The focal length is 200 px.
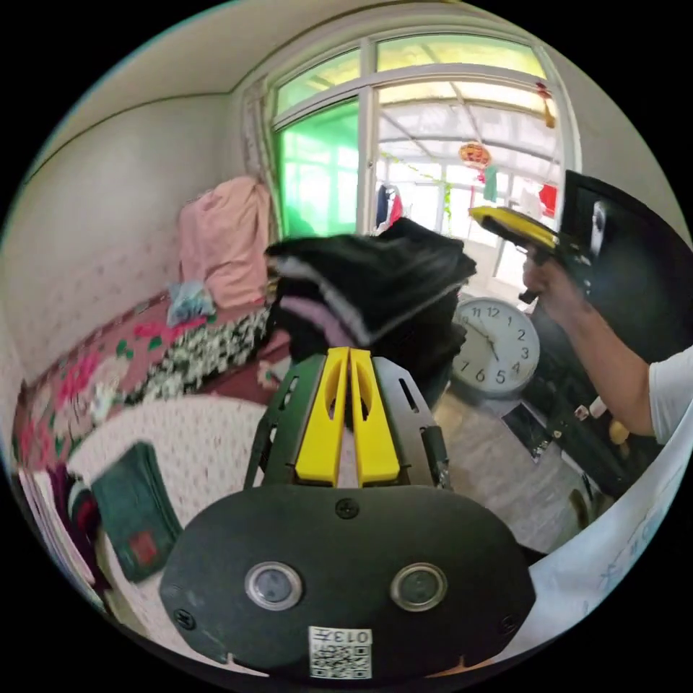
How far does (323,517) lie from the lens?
4.4 cm

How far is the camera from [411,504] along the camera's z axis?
0.151 feet

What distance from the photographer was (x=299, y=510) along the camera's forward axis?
4.5 centimetres

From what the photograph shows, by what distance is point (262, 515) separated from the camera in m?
0.04

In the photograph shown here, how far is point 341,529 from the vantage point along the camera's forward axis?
4.1 cm

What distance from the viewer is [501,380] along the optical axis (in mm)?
279

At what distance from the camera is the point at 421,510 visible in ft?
0.14

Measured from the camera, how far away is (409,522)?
0.137 feet
